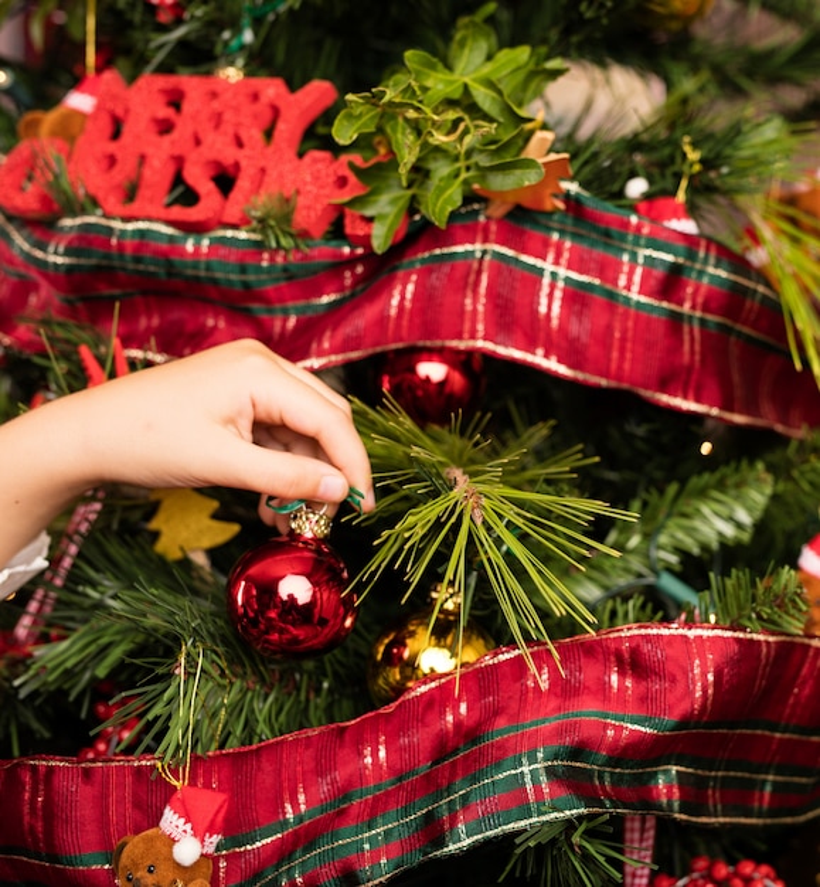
The estimated width of the red santa hat ornament @ (194, 822) is 36 mm.
A straight line from the red santa hat ornament @ (194, 822) to the gold ornament ball @ (421, 652) would be 133 mm long.
Seen from the camera, the red santa hat ornament @ (194, 822) lies at a depth of 624 mm.
